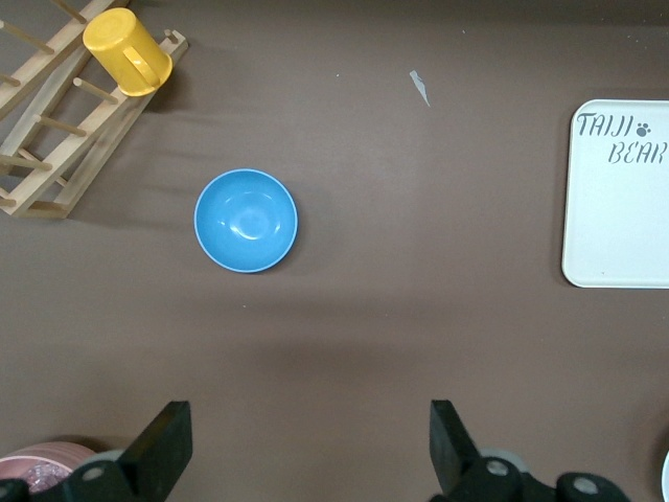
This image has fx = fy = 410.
### Hey, can you tell me if the blue bowl at (245, 219) is narrower than 80 mm? Write 1 for yes and 0 for no.
0

### Which horizontal direction in the frame leads the blue bowl at (245, 219) to the wooden rack at (59, 60)?
left

### To get to the blue bowl at (245, 219), must the yellow cup move right or left in the picture?
right

